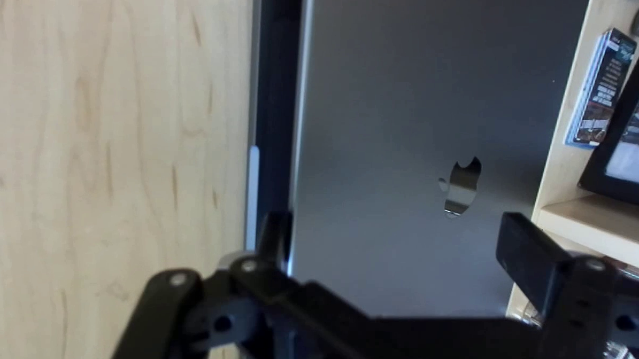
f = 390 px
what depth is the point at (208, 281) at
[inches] 4.5 inches.
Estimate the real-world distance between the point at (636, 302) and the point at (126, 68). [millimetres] 180 millimetres.
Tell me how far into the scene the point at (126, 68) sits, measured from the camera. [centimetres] 14.5 centimetres.
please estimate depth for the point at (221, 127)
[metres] 0.171 metres.
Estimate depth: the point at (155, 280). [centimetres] 10.7 centimetres.
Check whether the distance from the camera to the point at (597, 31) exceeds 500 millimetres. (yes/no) No.
